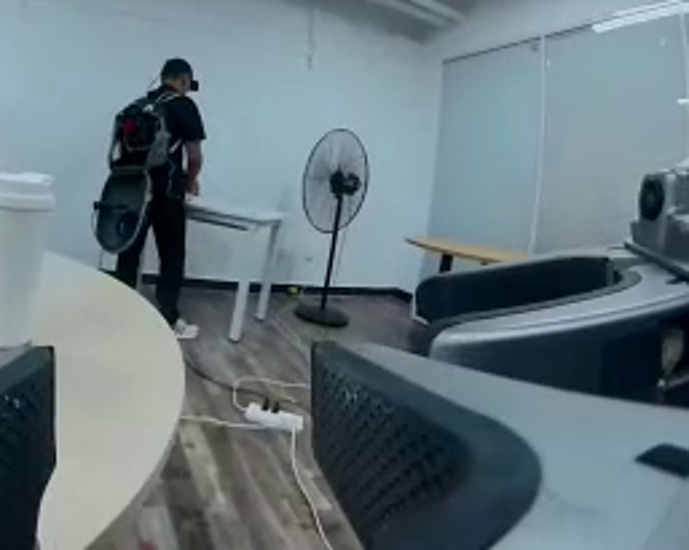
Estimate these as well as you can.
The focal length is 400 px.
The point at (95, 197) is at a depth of 8.5 ft.
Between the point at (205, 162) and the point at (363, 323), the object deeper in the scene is the point at (363, 323).
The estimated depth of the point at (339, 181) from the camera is 10.2 ft.
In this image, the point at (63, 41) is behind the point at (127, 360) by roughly 5.5 ft.
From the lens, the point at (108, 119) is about 8.2 ft away.
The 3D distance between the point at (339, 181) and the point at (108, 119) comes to 6.0 ft.
